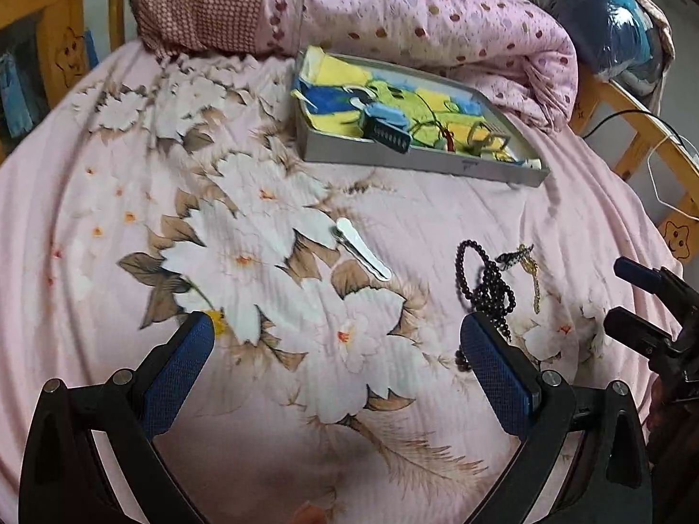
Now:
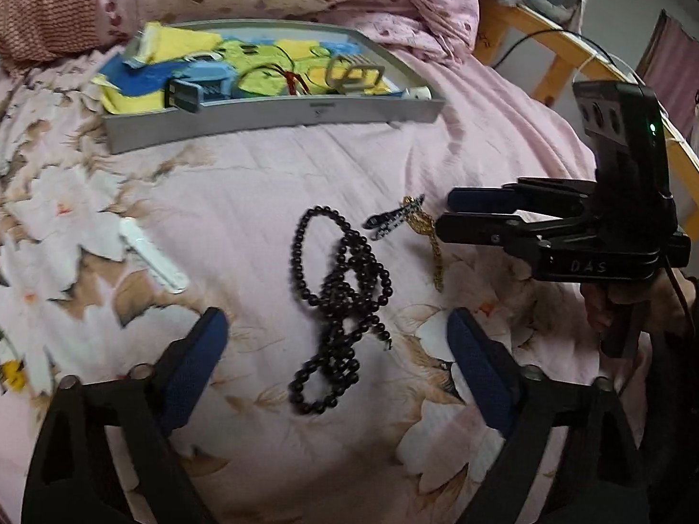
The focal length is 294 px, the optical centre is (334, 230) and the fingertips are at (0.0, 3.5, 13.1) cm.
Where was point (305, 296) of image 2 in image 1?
[468, 298]
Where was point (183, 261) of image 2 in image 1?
[388, 259]
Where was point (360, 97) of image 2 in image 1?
[495, 161]
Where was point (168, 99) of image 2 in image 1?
[366, 132]
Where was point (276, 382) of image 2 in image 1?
[449, 349]
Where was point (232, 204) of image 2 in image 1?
[418, 227]
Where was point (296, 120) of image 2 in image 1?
[448, 170]
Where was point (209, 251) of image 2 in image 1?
[406, 256]
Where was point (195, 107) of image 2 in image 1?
[405, 149]
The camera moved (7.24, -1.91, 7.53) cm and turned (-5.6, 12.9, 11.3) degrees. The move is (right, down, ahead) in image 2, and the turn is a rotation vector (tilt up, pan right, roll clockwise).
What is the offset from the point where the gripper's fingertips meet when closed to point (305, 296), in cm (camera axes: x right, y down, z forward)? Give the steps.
Match in image 1: (468, 298)
Lens distortion: too large to triangulate
Depth ≈ 14.2 cm
Right of the camera = (x - centre x) * depth / focal length = (305 - 334) * 14.2 / 294 = -1.4 cm
Down from the camera = (y - centre y) * depth / focal length = (296 - 230) * 14.2 / 294 = 3.2 cm
Offset = (right, down, depth) - fingertips = (-1.4, 3.2, 14.2) - (0.0, 3.5, 13.1) = (-1.4, -0.3, 1.1) cm
Between the fingers? maybe
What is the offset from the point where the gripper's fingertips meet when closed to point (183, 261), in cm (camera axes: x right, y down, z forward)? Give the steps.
Match in image 1: (388, 259)
Lens distortion: too large to triangulate
Depth ≈ 14.0 cm
Right of the camera ≈ -8.0 cm
Down from the camera ≈ 1.6 cm
Offset = (right, down, depth) - fingertips = (-8.0, 1.6, 14.0) - (0.0, 3.5, 13.1) = (-8.0, -1.9, 0.9) cm
Between the fingers? no
